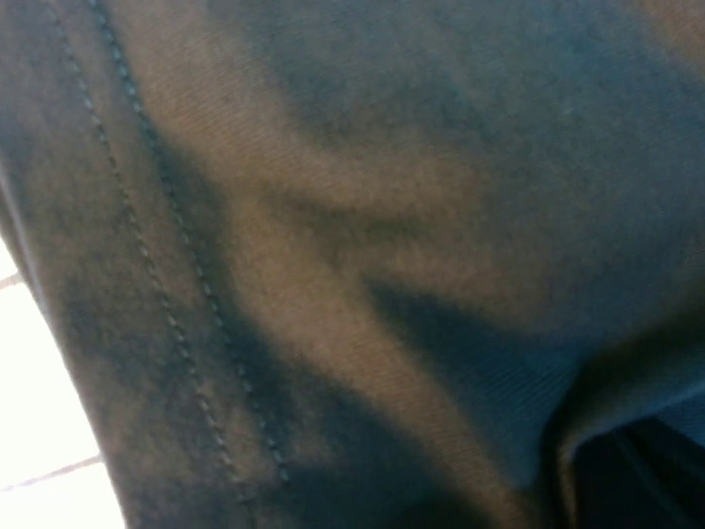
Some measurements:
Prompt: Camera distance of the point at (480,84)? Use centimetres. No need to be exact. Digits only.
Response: 10

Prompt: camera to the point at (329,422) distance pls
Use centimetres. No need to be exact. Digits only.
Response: 10

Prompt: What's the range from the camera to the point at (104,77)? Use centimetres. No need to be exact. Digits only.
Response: 10

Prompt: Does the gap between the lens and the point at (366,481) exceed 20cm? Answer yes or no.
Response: No

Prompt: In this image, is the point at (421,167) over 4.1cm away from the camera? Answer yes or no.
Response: Yes

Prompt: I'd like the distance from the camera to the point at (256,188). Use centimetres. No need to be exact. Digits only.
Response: 10

